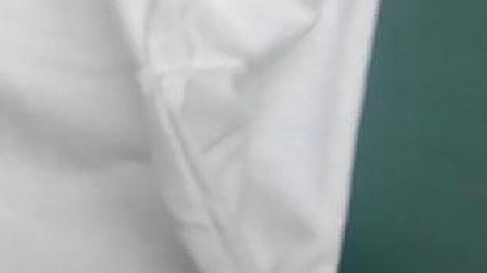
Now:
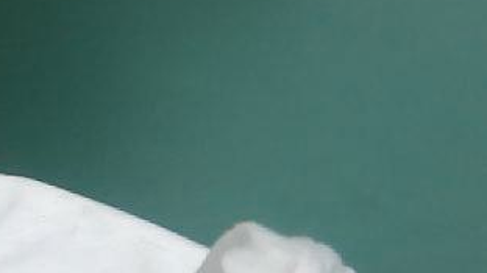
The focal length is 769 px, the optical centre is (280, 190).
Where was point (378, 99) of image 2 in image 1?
out of view
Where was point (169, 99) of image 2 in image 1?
out of view
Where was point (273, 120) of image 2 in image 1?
out of view
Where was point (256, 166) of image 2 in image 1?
out of view
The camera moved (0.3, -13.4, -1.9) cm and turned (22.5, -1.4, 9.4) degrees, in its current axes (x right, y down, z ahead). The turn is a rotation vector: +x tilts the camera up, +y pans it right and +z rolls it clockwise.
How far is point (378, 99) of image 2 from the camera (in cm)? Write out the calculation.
In image 1: out of view, so can't triangulate
Depth ~ 33.0 cm
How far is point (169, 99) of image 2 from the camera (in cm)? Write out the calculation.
In image 1: out of view, so can't triangulate
Depth ~ 33.3 cm
